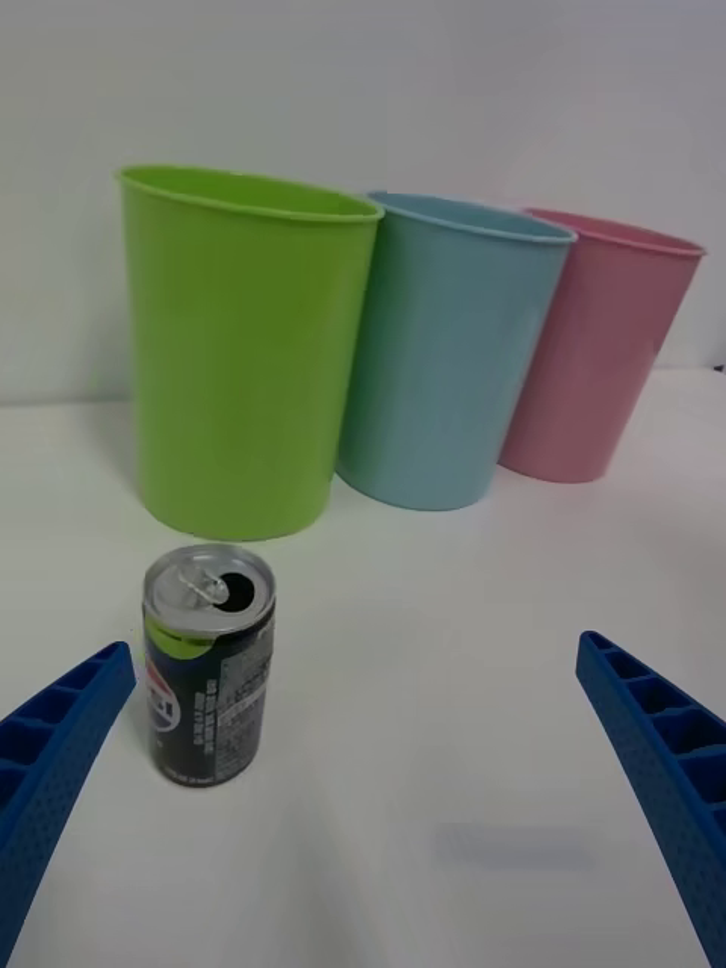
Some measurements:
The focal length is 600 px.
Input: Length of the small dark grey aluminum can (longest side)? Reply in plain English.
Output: Probably 11.0cm.
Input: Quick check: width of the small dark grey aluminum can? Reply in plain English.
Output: 5.0cm, roughly.
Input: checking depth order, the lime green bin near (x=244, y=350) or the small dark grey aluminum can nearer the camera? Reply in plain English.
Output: The small dark grey aluminum can, it seems.
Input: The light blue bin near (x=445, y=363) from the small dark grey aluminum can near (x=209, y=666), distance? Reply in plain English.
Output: Somewhere around 27.6cm.
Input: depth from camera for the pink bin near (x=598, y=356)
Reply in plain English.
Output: The camera is 50.6cm from the pink bin near (x=598, y=356).
